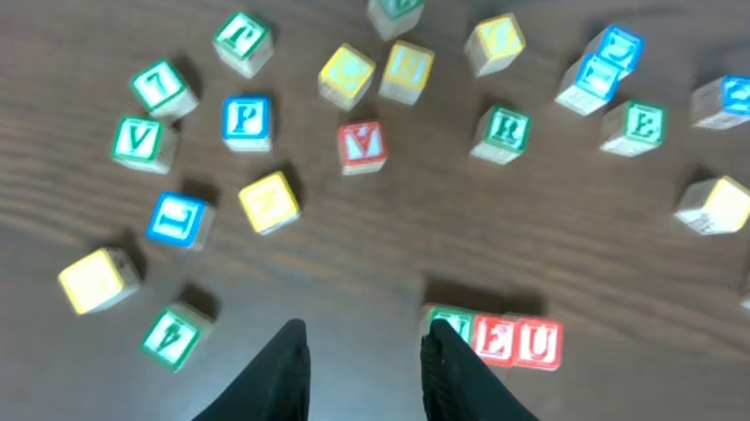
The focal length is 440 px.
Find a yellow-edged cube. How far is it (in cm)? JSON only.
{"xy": [408, 65], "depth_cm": 31.7}
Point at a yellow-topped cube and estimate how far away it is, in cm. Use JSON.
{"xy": [268, 200], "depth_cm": 29.3}
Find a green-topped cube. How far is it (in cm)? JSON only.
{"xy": [243, 35], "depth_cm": 31.3}
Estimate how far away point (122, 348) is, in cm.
29.8
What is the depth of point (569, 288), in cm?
32.8
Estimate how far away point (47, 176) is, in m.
0.314
